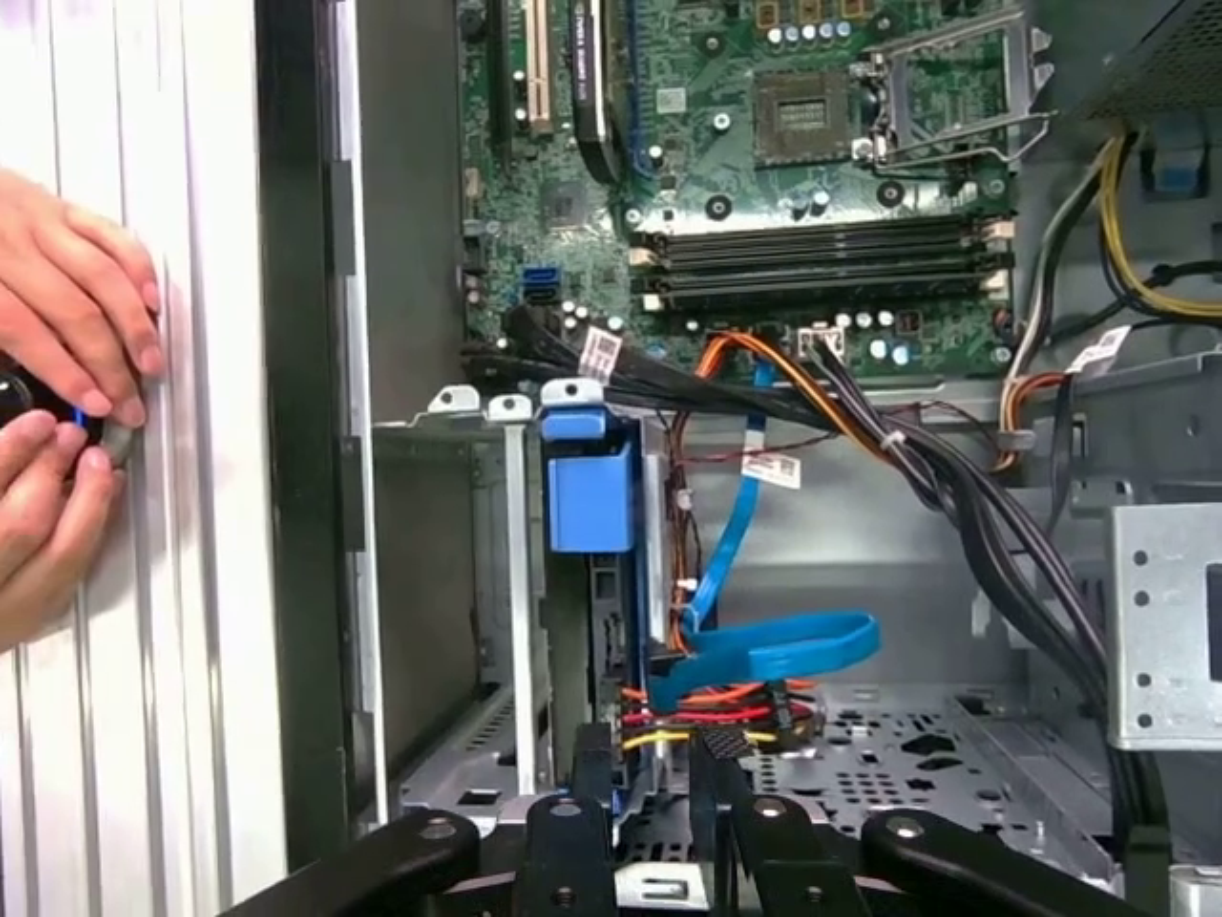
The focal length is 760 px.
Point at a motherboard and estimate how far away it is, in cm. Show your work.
Position in the image: (787, 170)
Endpoints: (464, 191), (1011, 191)
Apparent span = 1011 - 464 = 547 px
Physical span ~ 24.4 cm
Distance = focal length * physical span / apparent span = 760 * 24.4 / 547 = 33.9 cm
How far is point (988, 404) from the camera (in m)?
0.334
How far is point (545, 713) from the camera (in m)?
0.224
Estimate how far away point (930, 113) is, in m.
0.328
